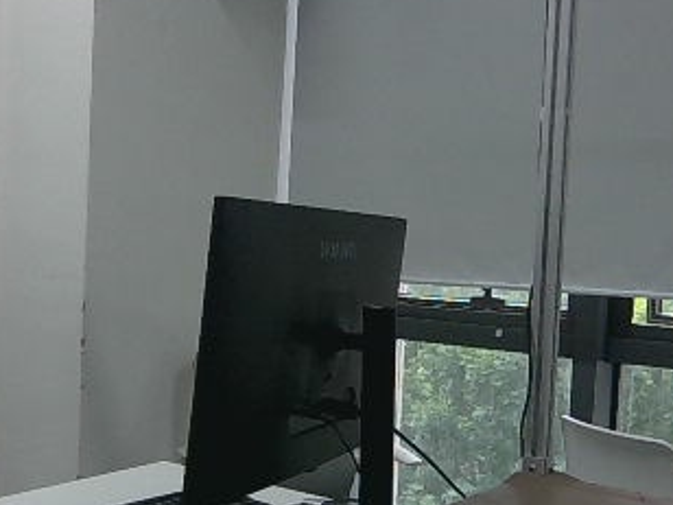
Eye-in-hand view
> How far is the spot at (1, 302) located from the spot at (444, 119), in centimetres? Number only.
119.9
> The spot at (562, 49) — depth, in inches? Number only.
53.5
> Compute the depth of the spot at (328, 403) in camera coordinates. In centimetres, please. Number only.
122.2
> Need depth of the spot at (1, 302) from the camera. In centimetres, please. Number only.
232.1
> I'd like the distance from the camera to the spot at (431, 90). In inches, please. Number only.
105.6
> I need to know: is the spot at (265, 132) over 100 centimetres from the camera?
Yes
